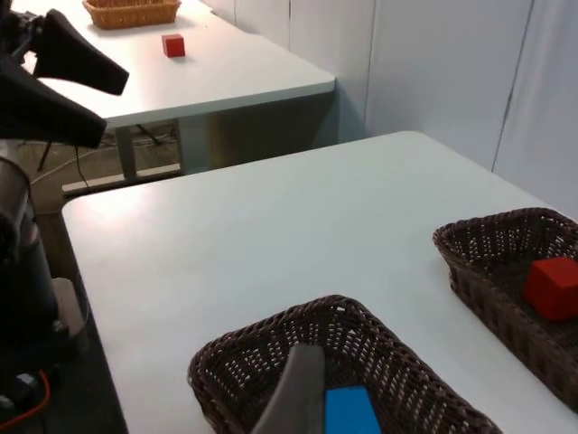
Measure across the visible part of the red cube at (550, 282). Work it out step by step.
Real size ~ 6.9 cm
Edge pixels: (550, 259), (550, 320)
Size in the image = 320 - 259 = 61 px
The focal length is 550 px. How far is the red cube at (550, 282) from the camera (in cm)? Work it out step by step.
Depth = focal length * real size / size in the image = 550 * 6.9 / 61 = 62.2 cm
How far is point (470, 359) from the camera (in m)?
0.59
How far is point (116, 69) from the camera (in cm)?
45.0
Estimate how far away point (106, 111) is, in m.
1.14
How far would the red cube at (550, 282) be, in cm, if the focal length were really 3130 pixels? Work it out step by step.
Depth = focal length * real size / size in the image = 3130 * 6.9 / 61 = 354.0 cm
